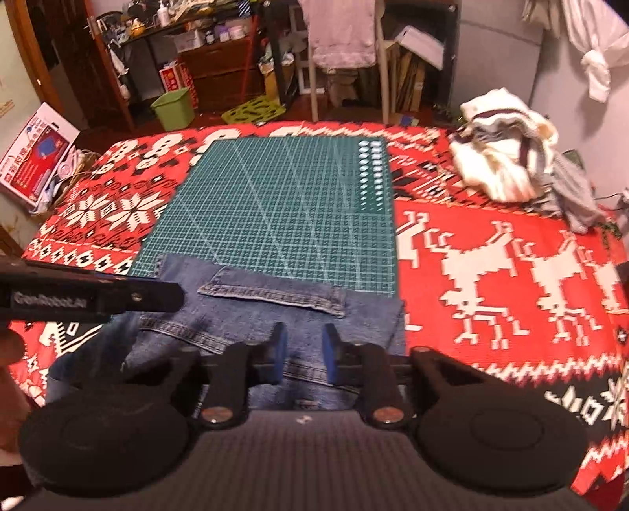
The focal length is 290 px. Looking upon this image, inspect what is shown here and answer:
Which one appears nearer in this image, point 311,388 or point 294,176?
point 311,388

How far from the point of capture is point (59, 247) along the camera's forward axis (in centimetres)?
36.3

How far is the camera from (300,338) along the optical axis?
21.0 cm

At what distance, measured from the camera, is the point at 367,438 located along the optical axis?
0.159ft

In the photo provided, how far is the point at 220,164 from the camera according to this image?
431 mm

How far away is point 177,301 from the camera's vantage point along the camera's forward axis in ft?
0.599

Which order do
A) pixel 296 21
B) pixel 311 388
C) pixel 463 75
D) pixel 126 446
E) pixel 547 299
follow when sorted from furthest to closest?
pixel 296 21, pixel 463 75, pixel 547 299, pixel 311 388, pixel 126 446

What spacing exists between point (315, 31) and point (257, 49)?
0.662m

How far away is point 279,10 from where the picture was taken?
1.227 m

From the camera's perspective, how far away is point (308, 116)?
60.44 inches

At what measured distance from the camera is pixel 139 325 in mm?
226

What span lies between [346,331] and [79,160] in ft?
5.709

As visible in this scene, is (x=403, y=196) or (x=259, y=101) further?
(x=259, y=101)

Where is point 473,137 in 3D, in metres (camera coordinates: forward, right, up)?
(0.343, 0.247, 0.176)

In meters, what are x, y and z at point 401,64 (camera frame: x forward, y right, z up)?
(1.257, 0.533, 1.051)

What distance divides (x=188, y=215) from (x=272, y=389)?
0.858 ft

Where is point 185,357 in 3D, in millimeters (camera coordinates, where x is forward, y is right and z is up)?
(80, -36, -30)

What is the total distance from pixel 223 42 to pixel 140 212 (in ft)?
5.201

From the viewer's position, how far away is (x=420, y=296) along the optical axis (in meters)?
0.255

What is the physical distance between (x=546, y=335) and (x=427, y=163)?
287 mm

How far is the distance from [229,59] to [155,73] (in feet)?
3.247

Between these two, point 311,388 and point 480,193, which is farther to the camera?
point 480,193

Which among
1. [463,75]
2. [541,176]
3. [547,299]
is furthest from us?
[463,75]
